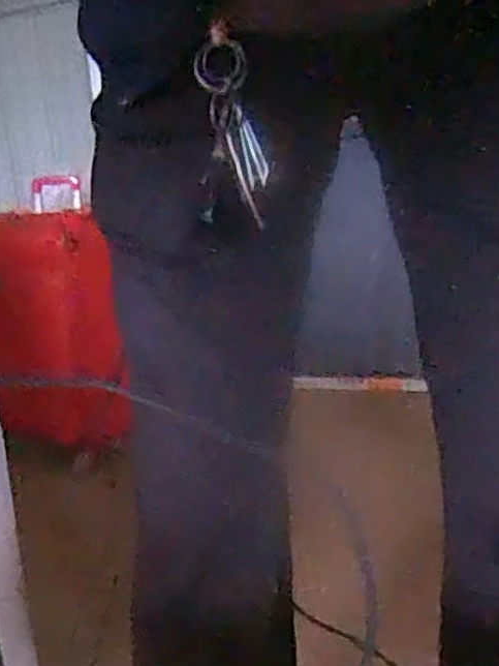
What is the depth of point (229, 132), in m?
0.477
